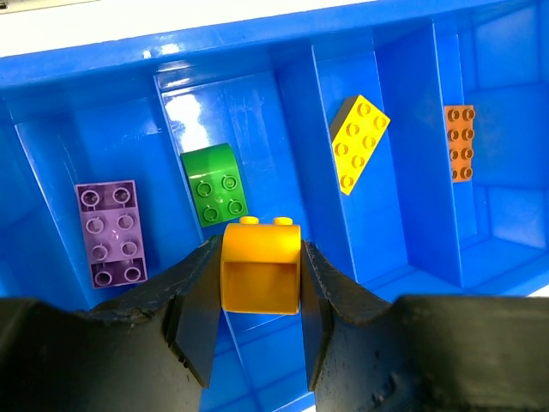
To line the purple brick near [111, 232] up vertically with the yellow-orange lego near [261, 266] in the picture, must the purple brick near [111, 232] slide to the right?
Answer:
yes
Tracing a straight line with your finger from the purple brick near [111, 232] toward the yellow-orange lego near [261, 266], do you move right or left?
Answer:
right
